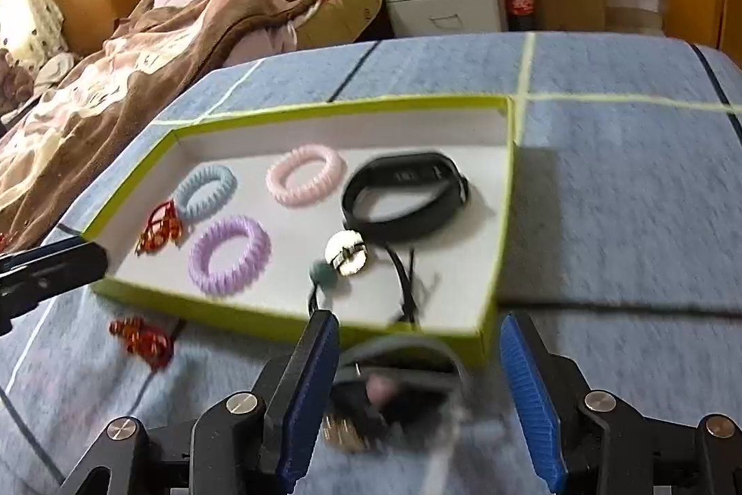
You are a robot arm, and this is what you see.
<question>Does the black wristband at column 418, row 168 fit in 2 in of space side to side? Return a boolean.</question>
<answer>false</answer>
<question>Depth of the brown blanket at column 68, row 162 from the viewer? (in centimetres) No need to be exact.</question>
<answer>56</answer>
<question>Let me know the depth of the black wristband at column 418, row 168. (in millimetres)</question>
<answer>226</answer>
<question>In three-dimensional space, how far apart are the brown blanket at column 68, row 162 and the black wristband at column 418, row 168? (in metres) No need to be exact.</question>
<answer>0.72</answer>
